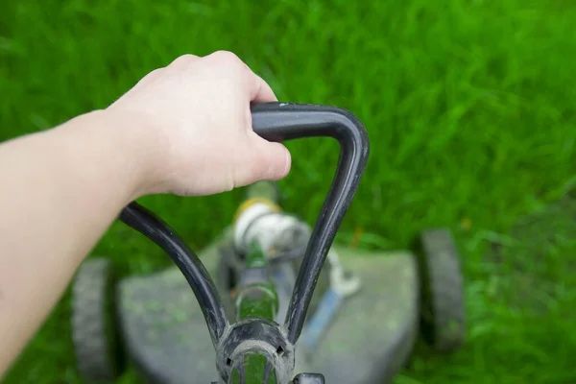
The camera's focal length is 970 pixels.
Taking the black handle tube seen at 338,193 as the closer one, how much farther is the black wheel seen at 442,291?
Options: 0.454 meters | 0.683 meters
Answer: 0.454 meters
Is point 171,183 less than 0.53 meters from the camera?
Options: No | Yes
Answer: No
Find the real distance, not the image one, between the black handle tube seen at 338,193 and the black wheel seen at 442,291.
Options: 3.805 meters | 0.973 meters | 0.492 meters | 1.924 meters
Answer: 0.492 meters
